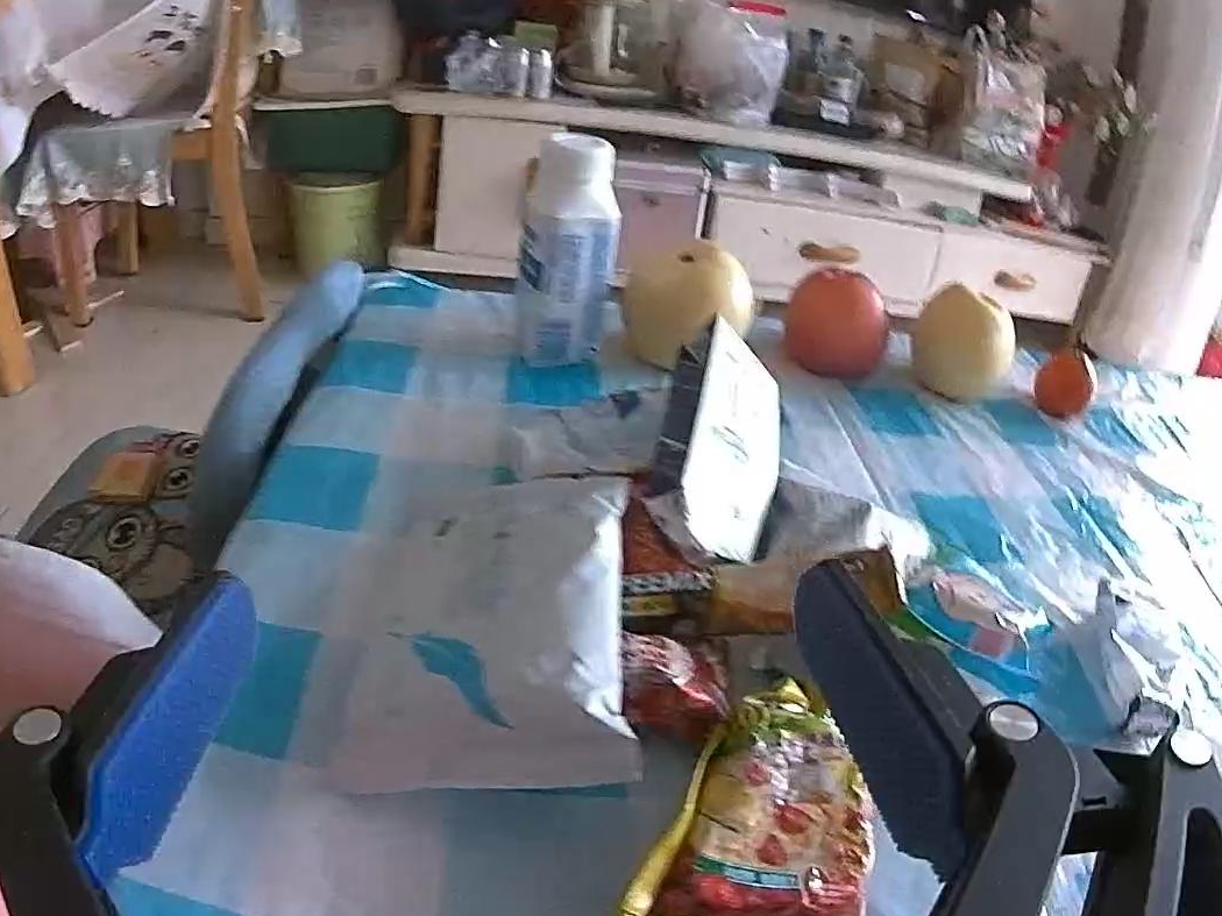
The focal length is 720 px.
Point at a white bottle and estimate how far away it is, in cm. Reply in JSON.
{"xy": [570, 247], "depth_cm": 39.5}
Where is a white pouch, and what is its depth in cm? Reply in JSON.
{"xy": [489, 644], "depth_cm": 20.8}
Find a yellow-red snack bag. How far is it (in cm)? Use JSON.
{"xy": [768, 830], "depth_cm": 16.3}
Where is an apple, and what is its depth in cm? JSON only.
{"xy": [838, 322], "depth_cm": 43.0}
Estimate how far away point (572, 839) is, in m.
0.186
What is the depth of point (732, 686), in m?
0.229
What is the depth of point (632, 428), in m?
0.342
